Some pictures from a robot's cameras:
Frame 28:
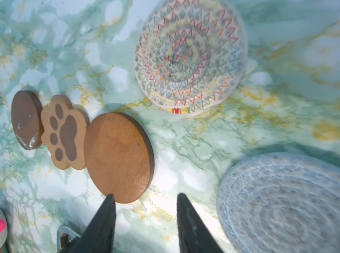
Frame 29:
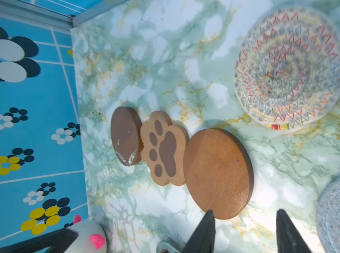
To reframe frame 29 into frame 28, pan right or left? right
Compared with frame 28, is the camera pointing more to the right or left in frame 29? left
